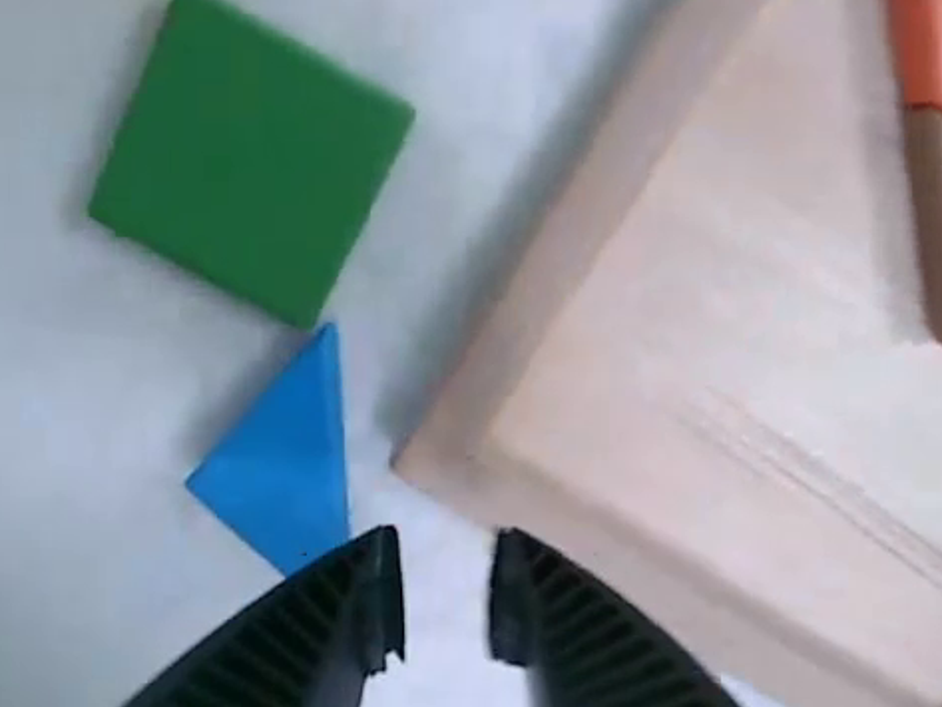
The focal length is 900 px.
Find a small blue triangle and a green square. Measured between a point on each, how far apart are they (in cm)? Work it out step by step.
Small blue triangle: pixel (271, 478), depth ≈ 14.3 cm
Green square: pixel (249, 160), depth ≈ 12.9 cm
Gap across the image ≈ 4.6 cm
Depth gap = 14.3 − 12.9 = 1.4 cm
Straight-line distance = √(gap across the image² + depth gap²) = √(4.6² + 1.4²) = 4.8 cm
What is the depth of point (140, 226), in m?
0.131
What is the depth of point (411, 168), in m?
0.137
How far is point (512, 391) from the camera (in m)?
0.146
